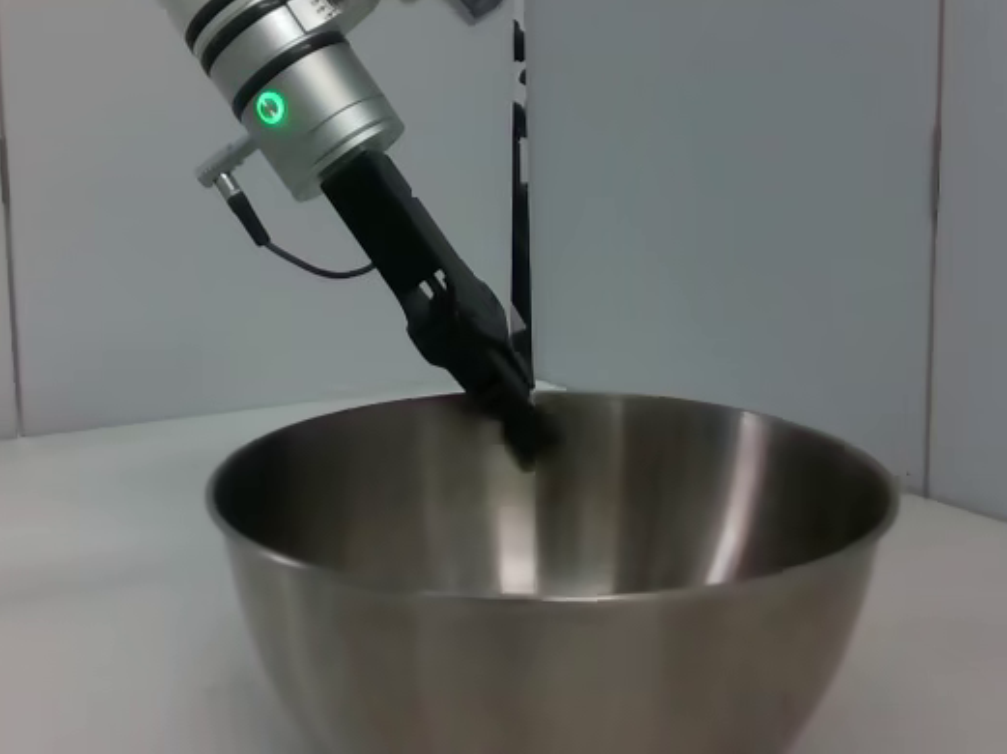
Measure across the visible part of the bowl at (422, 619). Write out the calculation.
Actual span ≈ 17.0 cm
Edges: (232, 574), (868, 574)
Apparent span = 868 − 232 = 636 px
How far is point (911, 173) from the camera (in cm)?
63.6
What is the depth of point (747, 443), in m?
0.429
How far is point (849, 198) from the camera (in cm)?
67.5
